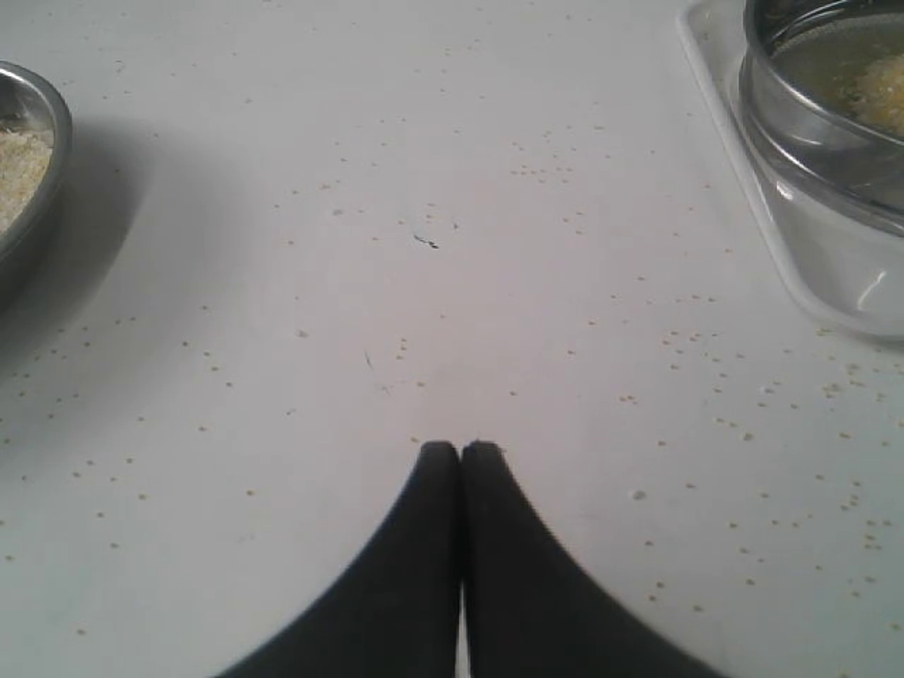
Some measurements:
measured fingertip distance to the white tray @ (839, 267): 24.6 centimeters
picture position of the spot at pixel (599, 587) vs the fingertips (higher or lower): lower
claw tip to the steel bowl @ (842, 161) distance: 26.7 centimeters
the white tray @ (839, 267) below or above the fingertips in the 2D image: above
